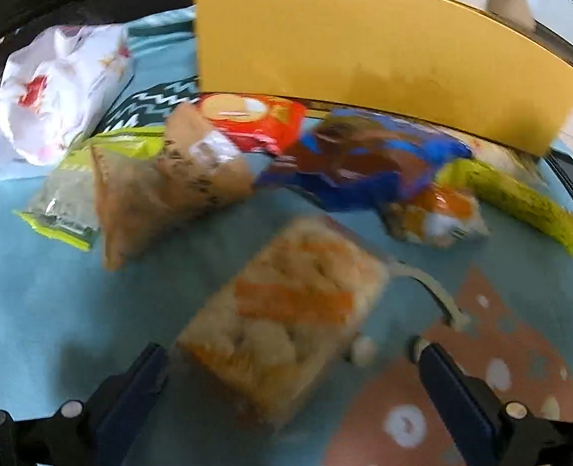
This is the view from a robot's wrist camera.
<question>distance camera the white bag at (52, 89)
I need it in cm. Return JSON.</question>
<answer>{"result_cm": 16.7}</answer>
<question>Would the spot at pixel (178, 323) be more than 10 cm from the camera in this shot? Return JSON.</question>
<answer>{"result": true}</answer>
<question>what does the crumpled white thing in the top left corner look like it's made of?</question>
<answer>it looks like it's made of thin, crinkly plastic.</answer>
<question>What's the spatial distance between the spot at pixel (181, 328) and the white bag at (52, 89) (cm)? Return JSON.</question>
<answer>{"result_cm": 20.7}</answer>
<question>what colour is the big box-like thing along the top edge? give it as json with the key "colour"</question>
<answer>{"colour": "yellow"}</answer>
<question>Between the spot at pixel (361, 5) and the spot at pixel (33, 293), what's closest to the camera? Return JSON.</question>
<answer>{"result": "spot at pixel (33, 293)"}</answer>
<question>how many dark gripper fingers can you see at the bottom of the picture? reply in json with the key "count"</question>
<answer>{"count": 2}</answer>
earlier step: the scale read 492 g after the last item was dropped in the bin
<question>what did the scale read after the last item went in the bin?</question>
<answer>the scale read 492 g.</answer>
